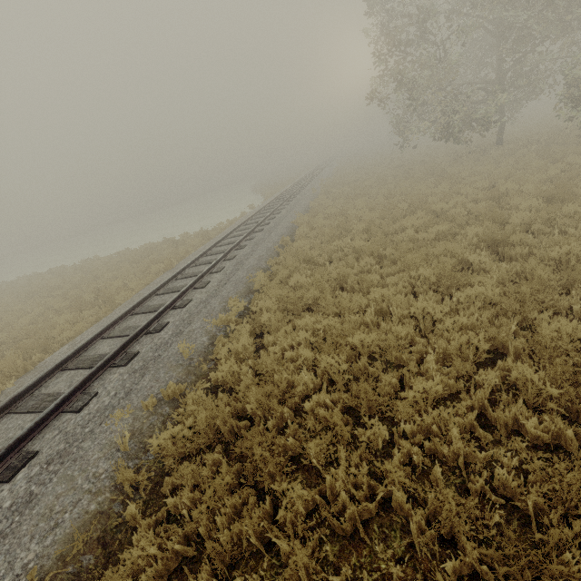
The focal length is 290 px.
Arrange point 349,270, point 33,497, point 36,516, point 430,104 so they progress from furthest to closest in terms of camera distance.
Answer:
point 430,104, point 349,270, point 33,497, point 36,516

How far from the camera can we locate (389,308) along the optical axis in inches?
259

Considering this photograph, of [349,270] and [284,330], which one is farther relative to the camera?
[349,270]

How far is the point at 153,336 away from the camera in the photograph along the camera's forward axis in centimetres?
730

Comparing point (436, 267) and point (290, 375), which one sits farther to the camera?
point (436, 267)

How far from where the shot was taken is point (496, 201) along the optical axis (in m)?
9.95

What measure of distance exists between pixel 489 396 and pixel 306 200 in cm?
1831

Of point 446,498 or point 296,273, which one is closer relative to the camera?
point 446,498

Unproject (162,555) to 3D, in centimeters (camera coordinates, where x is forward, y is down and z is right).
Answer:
(324, 295, -142)

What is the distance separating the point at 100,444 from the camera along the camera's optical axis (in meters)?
4.67

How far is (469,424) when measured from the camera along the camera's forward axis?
12.2 feet

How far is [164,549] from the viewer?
10.7 feet

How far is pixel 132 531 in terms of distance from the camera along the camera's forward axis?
3754mm

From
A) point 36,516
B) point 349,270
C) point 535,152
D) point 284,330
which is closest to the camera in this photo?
point 36,516

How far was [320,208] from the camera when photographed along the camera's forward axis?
17.3 m

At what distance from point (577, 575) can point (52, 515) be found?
562 centimetres

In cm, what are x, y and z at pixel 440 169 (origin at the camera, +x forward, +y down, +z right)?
(1695, -707, 877)

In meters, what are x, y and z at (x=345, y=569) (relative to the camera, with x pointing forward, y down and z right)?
(2.86, 2.74, 0.54)

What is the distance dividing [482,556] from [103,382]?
6564 mm

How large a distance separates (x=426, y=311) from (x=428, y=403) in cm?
201

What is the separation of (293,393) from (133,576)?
114 inches

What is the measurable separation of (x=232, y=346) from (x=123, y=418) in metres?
2.31

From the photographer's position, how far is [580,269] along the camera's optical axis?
227 inches
